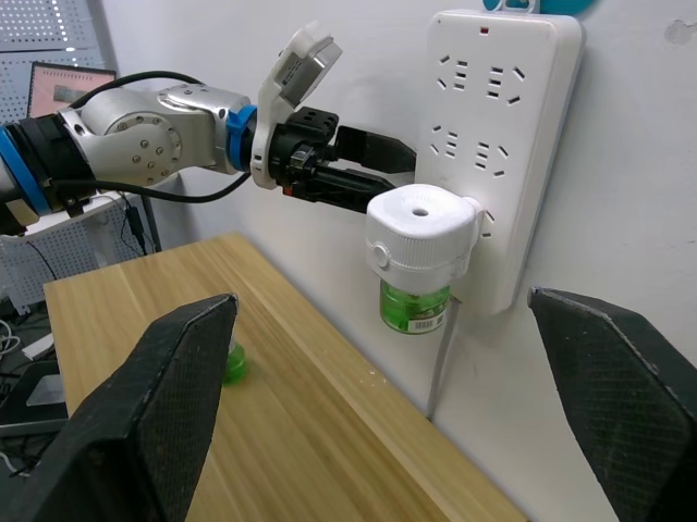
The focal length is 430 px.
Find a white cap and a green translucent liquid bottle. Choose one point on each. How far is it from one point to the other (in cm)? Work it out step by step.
White cap: at (422, 233), depth ~ 20.8 cm
Green translucent liquid bottle: at (410, 314), depth ~ 24.2 cm
Gap in the image plane ~ 4.4 cm
Depth gap = 24.2 - 20.8 = 3.4 cm
Total distance = sqrt(gap in the image plane**2 + depth gap**2) = sqrt(4.4**2 + 3.4**2) = 5.6 cm
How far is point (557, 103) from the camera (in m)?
0.199
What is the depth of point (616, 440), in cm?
7.1
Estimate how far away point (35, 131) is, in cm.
26.3
